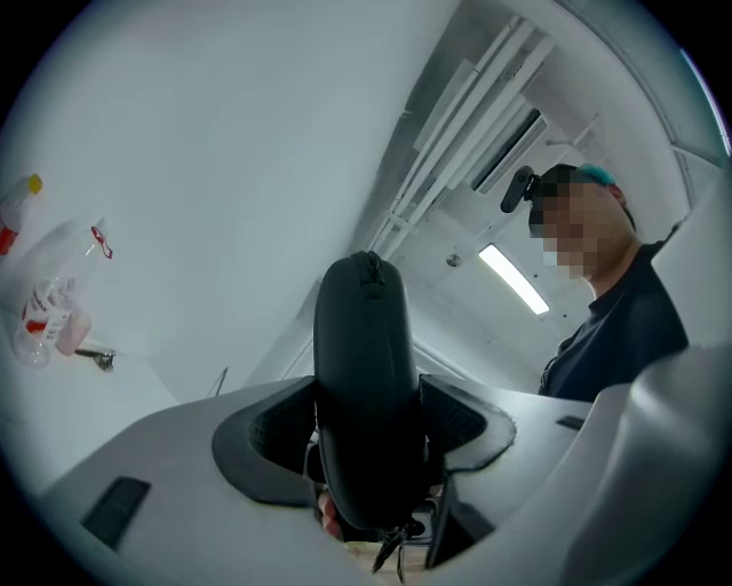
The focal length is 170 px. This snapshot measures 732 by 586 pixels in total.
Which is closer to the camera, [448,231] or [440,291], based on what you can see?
[448,231]

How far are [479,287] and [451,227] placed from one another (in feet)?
3.877

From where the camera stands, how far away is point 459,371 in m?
2.199

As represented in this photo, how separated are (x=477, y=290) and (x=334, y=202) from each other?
2605 mm

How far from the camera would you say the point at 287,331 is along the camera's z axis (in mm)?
2052

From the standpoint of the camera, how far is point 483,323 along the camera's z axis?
9.861 feet

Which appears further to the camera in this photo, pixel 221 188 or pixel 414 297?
pixel 414 297

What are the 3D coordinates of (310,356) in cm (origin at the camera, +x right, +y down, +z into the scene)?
(-67.2, 74.9, 191.0)

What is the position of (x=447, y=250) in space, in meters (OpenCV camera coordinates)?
(1.209, -0.648, 2.439)

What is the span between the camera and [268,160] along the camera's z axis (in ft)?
1.501

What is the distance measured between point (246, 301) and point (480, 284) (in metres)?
3.016

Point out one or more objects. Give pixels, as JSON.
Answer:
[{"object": "case", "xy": [367, 378]}]

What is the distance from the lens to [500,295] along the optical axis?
2.427m

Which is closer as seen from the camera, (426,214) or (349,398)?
(349,398)

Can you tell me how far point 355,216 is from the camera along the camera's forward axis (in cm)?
178.9

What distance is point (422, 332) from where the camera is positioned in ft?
8.525

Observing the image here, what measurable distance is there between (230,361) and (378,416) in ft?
4.978

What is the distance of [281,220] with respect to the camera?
2.522 ft
